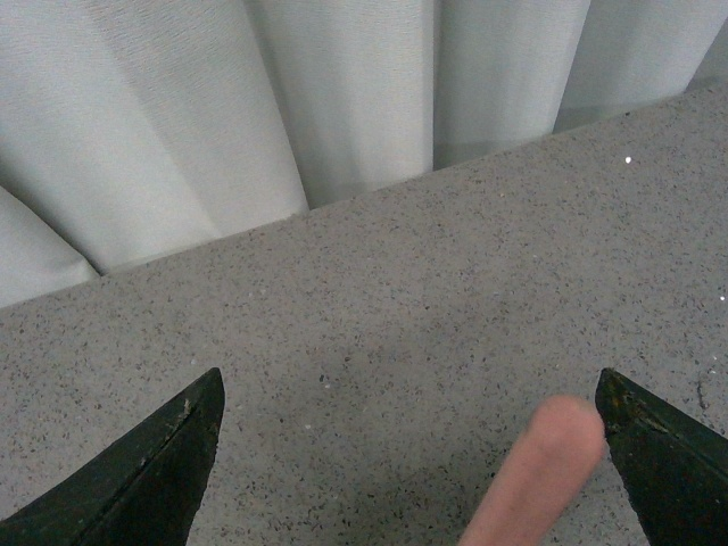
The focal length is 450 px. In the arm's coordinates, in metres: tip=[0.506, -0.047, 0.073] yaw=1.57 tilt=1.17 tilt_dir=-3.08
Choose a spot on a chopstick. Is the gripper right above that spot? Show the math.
Chopstick: at (536, 479)
Spot straight below the gripper: (427, 512)
Gap right in the picture ≈ 0.018 m
Gap up in the picture ≈ -0.029 m (as if seen from straight overhead; perspective puts the point's pixel above the landing spot)
Picture right, in the arm's axes = (cos(yaw), sin(yaw)) = (cos(1.57), sin(1.57)) = (0.001, 1.000)
Picture up, in the arm's axes = (-sin(yaw), cos(yaw)) = (-1.000, 0.001)
Move = gap right * picture right + gap up * picture up = 0.018 * (0.001, 1.000) + (-0.029) * (-1.000, 0.001) = (0.029, 0.018) m
New position = tip + move = (0.506, -0.047) + (0.029, 0.018) = (0.535, -0.029) m
Distance to move = sqrt(0.029^2 + 0.018^2) = 0.034 m
Lined up (within 0.02 m)? 0.034 >= 0.02, so no
